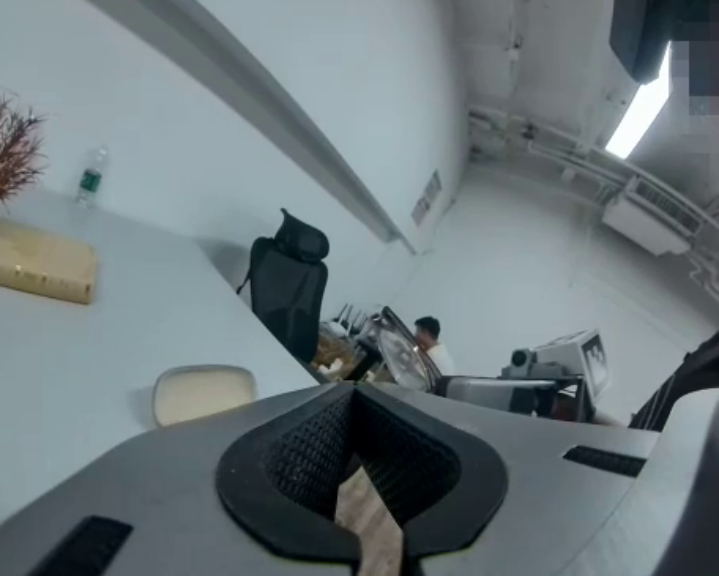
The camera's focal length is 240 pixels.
[request] Who's farther from the camera here, pixel (417, 73) or pixel (259, 125)?
[reply] pixel (417, 73)
[request] What's the distance between pixel (412, 147) and pixel (488, 90)?
[reply] 4.0 feet
[request] What's the distance between pixel (259, 125) and pixel (563, 289)?
[reply] 10.4 feet
[request] How far away does pixel (246, 240) sit from the point where this was shot?
[reply] 3.7 feet
